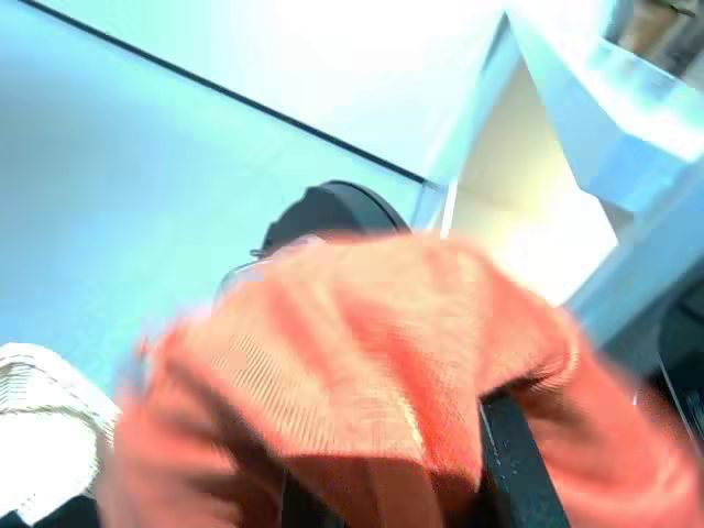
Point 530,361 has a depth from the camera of 8 centimetres.
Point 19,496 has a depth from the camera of 38 centimetres.
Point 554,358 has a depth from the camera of 8 centimetres.
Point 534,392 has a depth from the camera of 8 centimetres.
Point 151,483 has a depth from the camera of 8 centimetres.
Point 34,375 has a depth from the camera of 41 centimetres.
